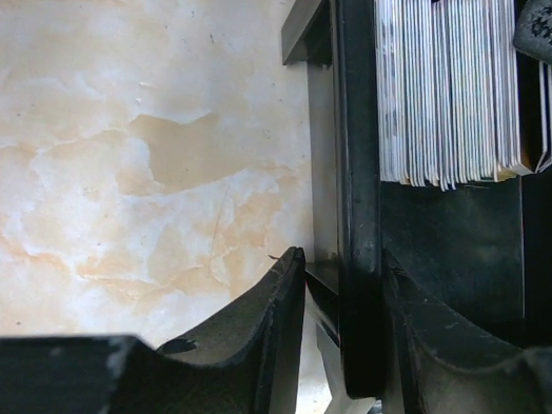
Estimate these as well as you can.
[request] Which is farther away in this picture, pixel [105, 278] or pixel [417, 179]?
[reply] Pixel [105, 278].
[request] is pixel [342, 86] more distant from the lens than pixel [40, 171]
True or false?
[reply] False.
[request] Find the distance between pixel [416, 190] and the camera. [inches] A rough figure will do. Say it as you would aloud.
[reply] Seven inches.
